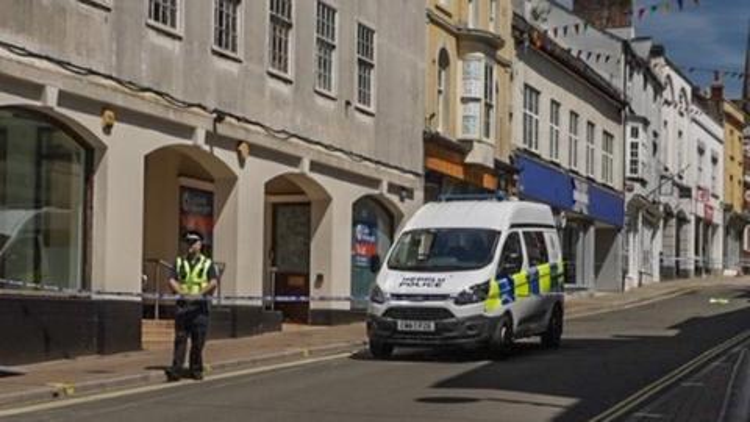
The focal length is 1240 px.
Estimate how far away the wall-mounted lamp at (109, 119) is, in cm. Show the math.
Opposite edges: (108, 107), (109, 134)
Physical size ≈ 38.2 cm
Size in the image = √((109 - 108)² + (134 - 107)²) = 27 px
Distance from the camera = focal length · physical size / size in the image = 1240 · 38.2 / 27 = 1754.4 cm
